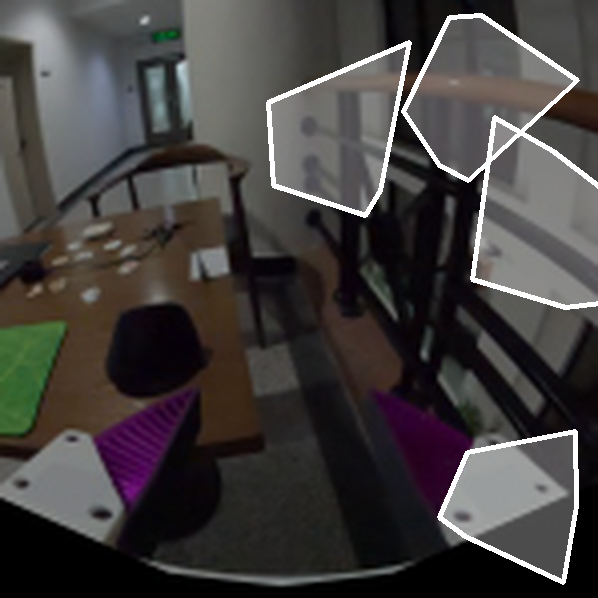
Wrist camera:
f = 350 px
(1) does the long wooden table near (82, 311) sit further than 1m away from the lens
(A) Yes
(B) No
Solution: B
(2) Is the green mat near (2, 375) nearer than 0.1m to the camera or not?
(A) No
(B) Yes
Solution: A
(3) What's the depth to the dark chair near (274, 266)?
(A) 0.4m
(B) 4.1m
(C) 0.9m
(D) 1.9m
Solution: D
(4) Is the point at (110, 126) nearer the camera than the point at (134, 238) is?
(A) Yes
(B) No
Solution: B
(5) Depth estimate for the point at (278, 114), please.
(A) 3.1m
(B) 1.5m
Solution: B
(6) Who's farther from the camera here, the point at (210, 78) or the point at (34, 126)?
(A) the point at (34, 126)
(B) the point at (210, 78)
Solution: A
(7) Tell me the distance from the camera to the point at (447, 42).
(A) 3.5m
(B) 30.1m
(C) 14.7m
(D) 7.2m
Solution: A
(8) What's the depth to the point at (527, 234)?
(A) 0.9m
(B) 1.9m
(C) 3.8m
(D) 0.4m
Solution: D
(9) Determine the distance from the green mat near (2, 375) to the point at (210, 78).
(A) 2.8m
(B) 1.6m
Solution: B
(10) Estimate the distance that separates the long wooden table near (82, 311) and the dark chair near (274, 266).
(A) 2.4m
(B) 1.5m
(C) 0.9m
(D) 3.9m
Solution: B
